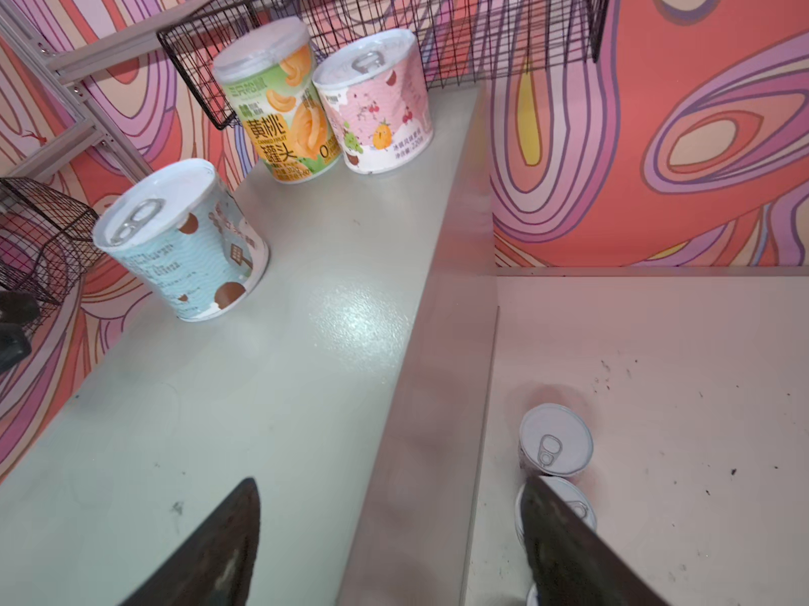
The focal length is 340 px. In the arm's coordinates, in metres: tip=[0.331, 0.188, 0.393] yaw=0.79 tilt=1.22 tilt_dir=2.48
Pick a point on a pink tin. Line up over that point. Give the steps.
Pink tin: pixel (368, 81)
Where the gripper would land: (408, 522)
Offset right in the picture ≈ 0.002 m
Offset up in the picture ≈ 0.216 m
Picture right, in the arm's axes = (cos(yaw), sin(yaw)) = (cos(0.79), sin(0.79)) = (0.704, 0.710)
Picture up, in the arm's axes = (-sin(yaw), cos(yaw)) = (-0.710, 0.704)
Move = offset right × picture right + offset up × picture up = 0.002 × (0.704, 0.710) + 0.216 × (-0.710, 0.704) = (-0.152, 0.153) m
Goal = tip + move = (0.331, 0.188) + (-0.152, 0.153) = (0.179, 0.341) m
Length of the move = √((-0.152)² + 0.153²) = 0.216 m
Lined up to begin with (within 0.02 m)? 0.216 ≥ 0.02, so no
